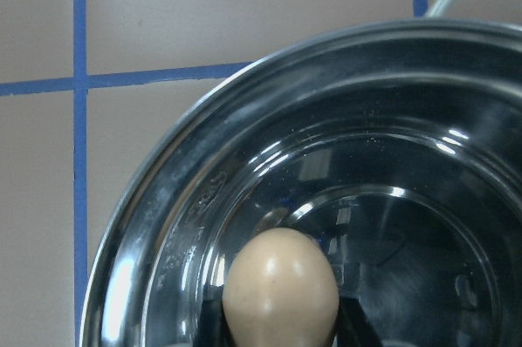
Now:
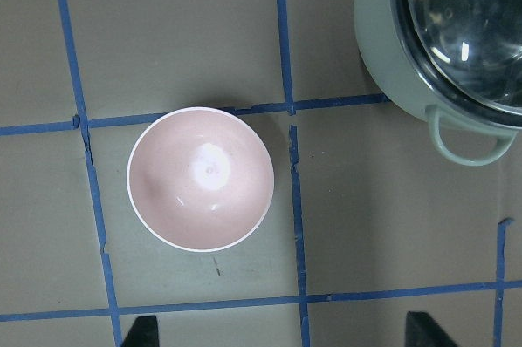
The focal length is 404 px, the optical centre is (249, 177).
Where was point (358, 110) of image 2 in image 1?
out of view
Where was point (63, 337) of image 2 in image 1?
out of view
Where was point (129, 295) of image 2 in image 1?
out of view
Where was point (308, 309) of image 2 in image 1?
out of view
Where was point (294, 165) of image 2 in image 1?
out of view
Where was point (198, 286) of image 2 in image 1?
out of view
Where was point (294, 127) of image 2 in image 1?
out of view
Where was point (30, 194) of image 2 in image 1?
out of view
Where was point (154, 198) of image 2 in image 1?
out of view
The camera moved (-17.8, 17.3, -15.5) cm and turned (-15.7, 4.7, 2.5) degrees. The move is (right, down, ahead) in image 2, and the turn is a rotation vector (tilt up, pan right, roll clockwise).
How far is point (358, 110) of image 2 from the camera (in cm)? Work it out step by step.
Same point in image 1: out of view, so can't triangulate
Depth ≈ 45.4 cm
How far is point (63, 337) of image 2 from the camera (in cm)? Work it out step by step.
Same point in image 1: out of view, so can't triangulate
Depth ≈ 52.2 cm
